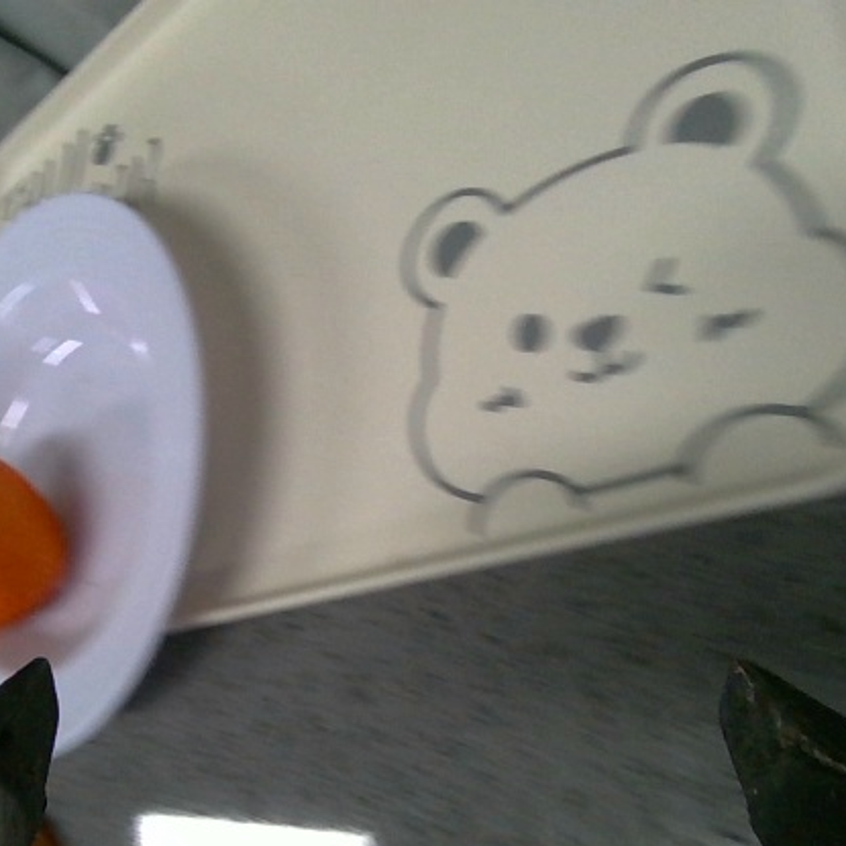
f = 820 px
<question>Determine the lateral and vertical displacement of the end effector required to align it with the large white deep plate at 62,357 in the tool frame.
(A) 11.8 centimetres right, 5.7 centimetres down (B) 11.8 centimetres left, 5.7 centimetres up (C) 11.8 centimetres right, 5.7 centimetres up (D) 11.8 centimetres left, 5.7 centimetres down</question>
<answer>D</answer>
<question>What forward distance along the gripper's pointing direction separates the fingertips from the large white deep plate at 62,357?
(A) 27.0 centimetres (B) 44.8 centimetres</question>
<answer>A</answer>
